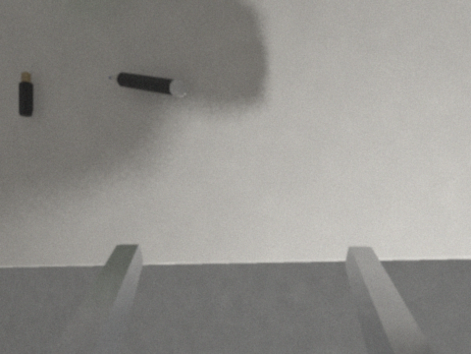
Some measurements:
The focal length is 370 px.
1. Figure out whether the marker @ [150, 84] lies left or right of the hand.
Left
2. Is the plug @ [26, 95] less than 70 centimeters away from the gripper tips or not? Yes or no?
Yes
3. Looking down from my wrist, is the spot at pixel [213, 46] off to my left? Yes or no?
Yes
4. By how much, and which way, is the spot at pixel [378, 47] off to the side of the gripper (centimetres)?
8.7 centimeters to the right
